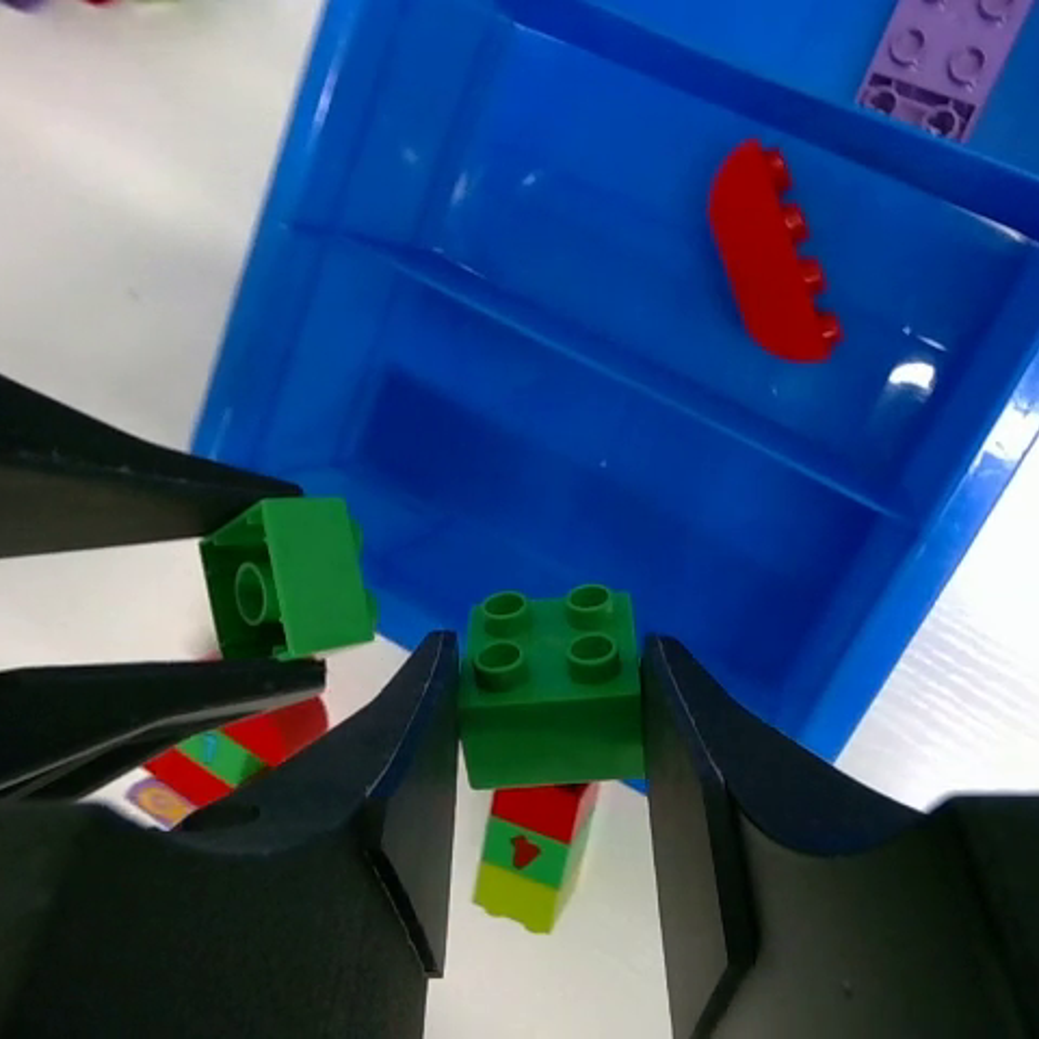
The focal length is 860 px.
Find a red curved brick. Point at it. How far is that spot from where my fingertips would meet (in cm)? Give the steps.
Where the fingertips would meet: pixel (553, 654), depth ~ 14.9 cm
Red curved brick: pixel (771, 250), depth ~ 23.5 cm
Ahead = object depth - fingertip depth = 23.5 - 14.9 = 8.6 cm
Right of the fingertips ~ 5.9 cm
Down from the fingertips ~ -9.9 cm
Straight-line distance = sqrt(ahead**2 + right**2 + down**2) = sqrt(8.6**2 + 5.9**2 + (-9.9)**2) = 14.4 cm
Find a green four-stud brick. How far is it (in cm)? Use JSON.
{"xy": [555, 682], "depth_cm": 14.2}
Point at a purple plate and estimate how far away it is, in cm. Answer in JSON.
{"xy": [938, 57], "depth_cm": 22.3}
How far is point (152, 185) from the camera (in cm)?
33.6
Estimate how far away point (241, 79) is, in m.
0.316
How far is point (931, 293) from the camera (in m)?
0.252
